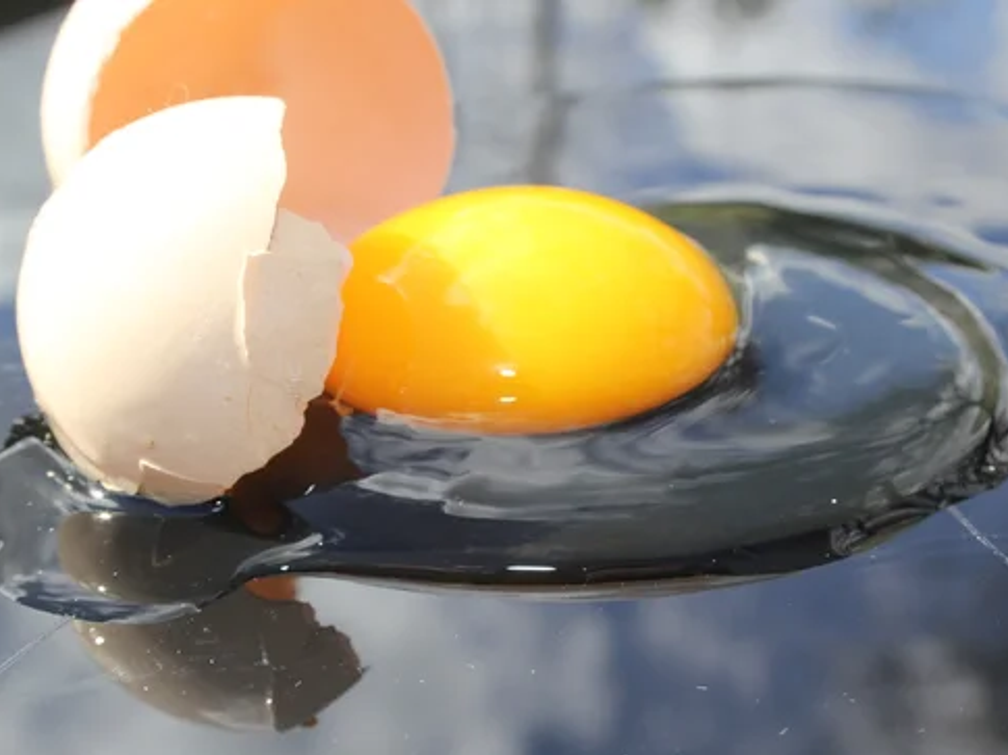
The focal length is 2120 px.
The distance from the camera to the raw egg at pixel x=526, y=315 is 22.5 cm.
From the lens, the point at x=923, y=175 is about 30.2 cm away.
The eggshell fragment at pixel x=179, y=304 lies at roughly 19.9 cm from the camera.
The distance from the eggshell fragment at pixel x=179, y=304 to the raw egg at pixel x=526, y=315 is 4.1 cm.
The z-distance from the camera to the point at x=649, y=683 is 20.5 cm.
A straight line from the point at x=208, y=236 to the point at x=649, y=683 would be 6.0 cm long.
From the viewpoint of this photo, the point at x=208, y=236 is 19.9 cm away.
